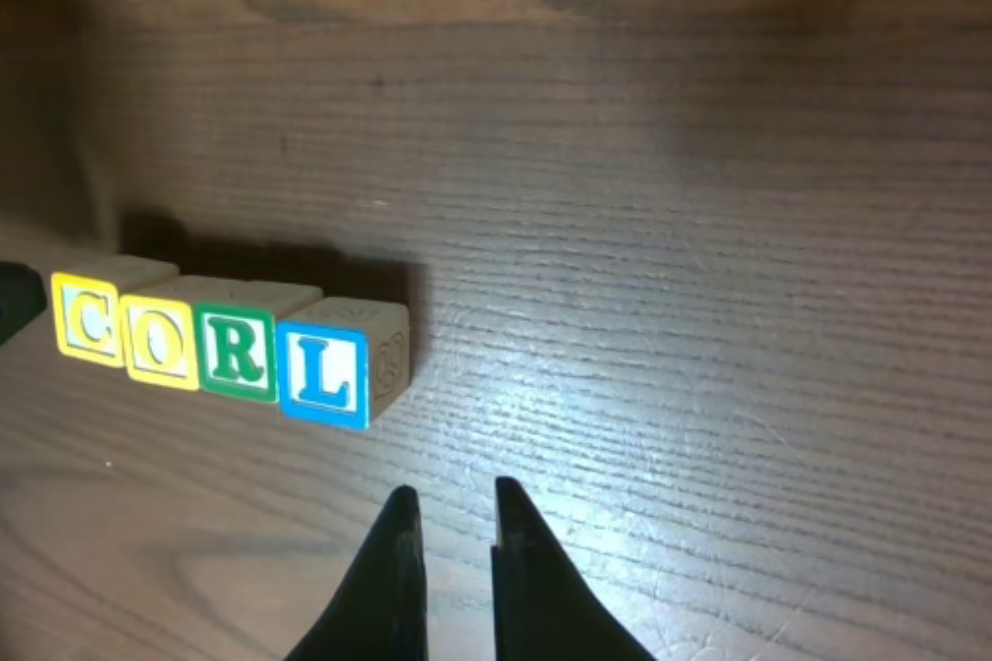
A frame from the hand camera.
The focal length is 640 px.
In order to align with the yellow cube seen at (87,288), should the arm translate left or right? Left.
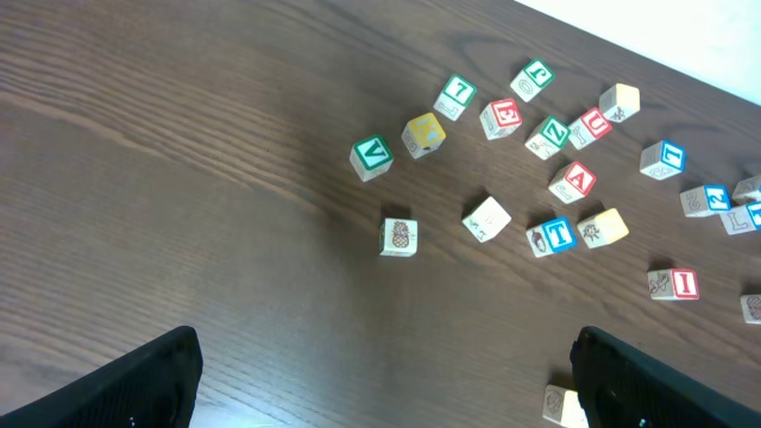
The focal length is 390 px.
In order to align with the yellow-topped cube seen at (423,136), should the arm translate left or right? Right.
